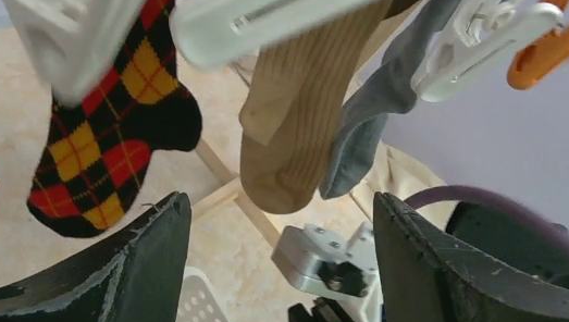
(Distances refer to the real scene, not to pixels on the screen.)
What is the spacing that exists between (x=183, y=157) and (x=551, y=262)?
1.495 feet

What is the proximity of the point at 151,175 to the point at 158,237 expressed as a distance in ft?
1.567

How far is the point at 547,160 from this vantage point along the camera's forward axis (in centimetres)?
69.7

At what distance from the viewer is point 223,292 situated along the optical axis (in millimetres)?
536

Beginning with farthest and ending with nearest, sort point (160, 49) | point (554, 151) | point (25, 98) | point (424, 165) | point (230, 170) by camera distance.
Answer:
point (424, 165) > point (554, 151) > point (230, 170) > point (25, 98) > point (160, 49)

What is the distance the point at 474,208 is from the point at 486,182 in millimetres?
529

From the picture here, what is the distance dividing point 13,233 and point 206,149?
0.249m

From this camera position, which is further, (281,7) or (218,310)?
(218,310)

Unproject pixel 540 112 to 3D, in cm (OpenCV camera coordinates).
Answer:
(37.0, -7.0, 67.8)

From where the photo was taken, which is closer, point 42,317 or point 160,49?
point 42,317

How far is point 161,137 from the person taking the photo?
306 mm

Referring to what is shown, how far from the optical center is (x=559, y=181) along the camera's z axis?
2.290ft

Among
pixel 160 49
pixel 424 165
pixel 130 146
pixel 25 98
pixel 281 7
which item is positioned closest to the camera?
pixel 281 7

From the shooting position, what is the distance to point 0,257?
17.04 inches

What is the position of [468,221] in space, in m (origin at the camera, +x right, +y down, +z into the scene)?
(0.106, 0.035, 0.273)

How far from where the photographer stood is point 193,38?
0.098 metres

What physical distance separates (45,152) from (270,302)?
1.113 ft

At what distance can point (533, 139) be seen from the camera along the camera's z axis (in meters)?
0.697

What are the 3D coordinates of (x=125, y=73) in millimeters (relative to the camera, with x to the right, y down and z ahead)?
(-88, -48, 256)

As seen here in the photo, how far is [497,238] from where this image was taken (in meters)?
0.265

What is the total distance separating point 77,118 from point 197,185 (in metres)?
0.325

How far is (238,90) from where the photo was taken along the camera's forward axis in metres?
0.744

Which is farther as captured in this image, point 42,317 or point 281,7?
point 281,7
